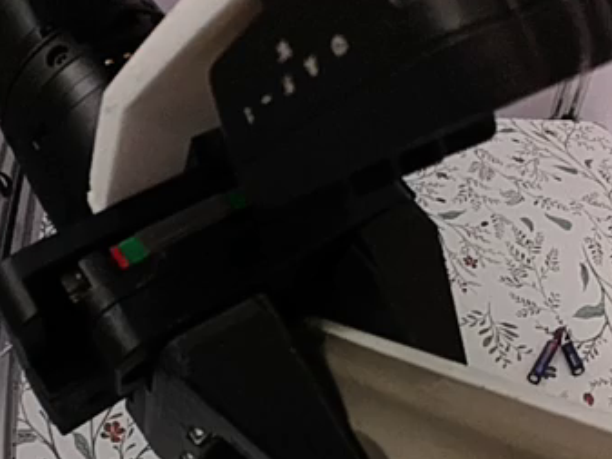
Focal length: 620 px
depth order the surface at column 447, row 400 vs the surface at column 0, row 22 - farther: the surface at column 0, row 22
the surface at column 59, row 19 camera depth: 135 millimetres
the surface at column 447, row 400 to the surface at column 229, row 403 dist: 36 millimetres
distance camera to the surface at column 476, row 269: 520 millimetres
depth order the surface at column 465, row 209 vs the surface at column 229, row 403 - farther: the surface at column 465, row 209
